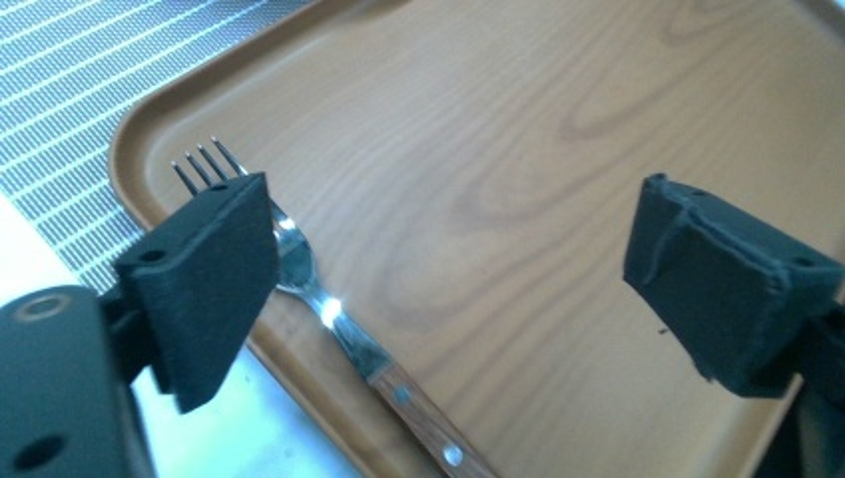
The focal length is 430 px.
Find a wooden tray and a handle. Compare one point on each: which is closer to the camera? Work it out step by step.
Wooden tray: pixel (455, 128), depth ≈ 19.6 cm
Handle: pixel (435, 433), depth ≈ 15.5 cm
Compare the depths: 15.5 < 19.6
Closer: handle
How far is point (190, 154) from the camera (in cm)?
17.0
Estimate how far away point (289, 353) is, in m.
0.155
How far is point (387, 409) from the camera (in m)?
0.156
